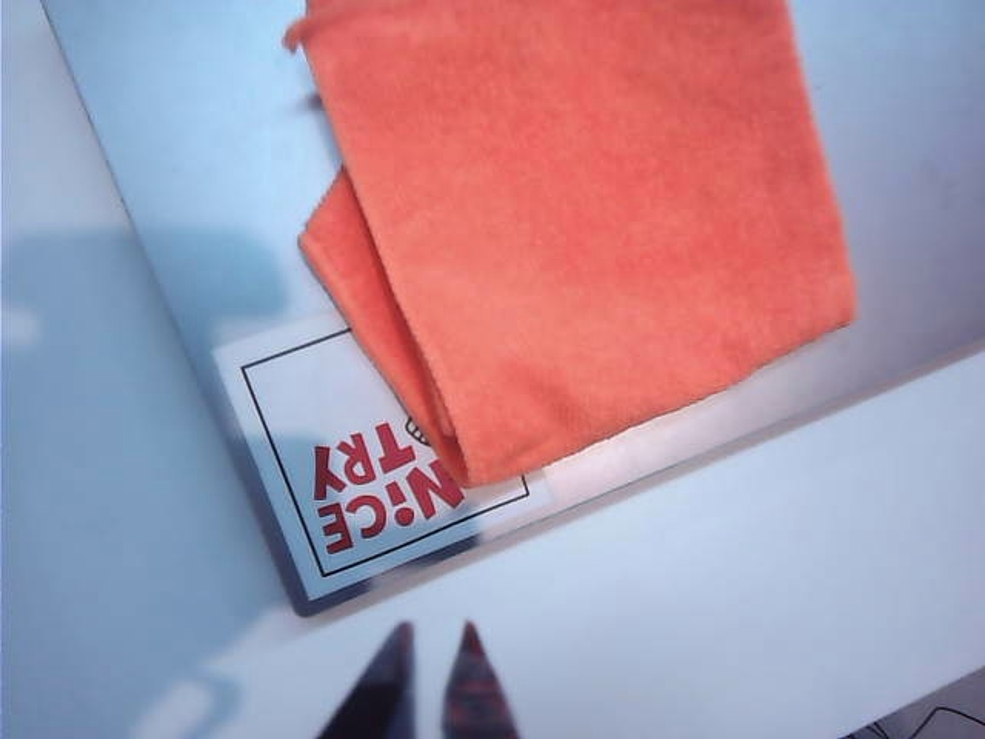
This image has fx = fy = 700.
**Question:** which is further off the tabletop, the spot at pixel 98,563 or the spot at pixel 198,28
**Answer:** The spot at pixel 198,28

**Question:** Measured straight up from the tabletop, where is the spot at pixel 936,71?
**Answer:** 1.9 cm

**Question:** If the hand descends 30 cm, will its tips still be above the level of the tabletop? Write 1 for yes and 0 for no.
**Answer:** 0

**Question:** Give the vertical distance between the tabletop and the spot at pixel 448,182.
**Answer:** 3.8 cm

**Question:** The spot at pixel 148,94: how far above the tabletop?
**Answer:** 2.2 cm

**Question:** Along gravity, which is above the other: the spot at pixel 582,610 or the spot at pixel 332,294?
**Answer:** The spot at pixel 332,294

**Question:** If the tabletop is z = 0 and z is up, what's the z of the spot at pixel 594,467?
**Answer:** 1.9 cm

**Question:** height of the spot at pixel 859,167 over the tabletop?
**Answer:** 1.9 cm

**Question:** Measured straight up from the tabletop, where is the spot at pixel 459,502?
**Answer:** 1.9 cm

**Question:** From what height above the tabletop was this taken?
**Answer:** 26.5 cm

